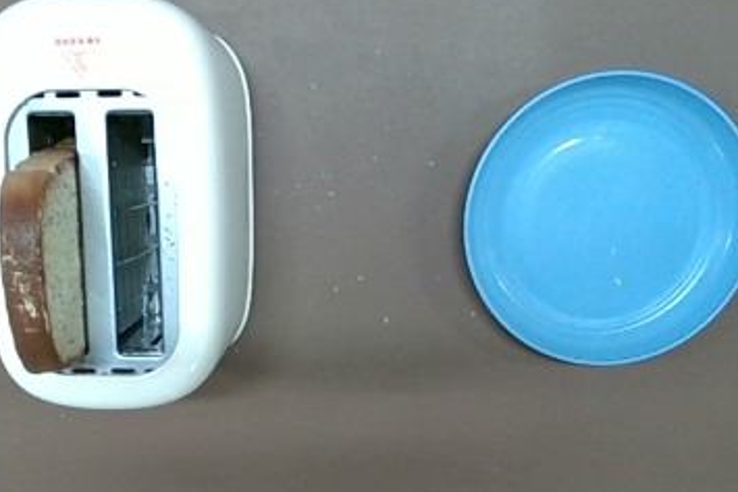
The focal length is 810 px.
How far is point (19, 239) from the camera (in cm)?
35.8
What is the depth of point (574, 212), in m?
0.561
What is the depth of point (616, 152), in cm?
54.9
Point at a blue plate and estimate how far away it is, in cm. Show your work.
Position in the image: (614, 196)
Edges: (612, 71), (612, 364)
Apparent size = 364 − 71 = 293 px
True size ≈ 20.0 cm
Depth = focal length × true size / apparent size = 810 × 20.0 / 293 = 55.3 cm
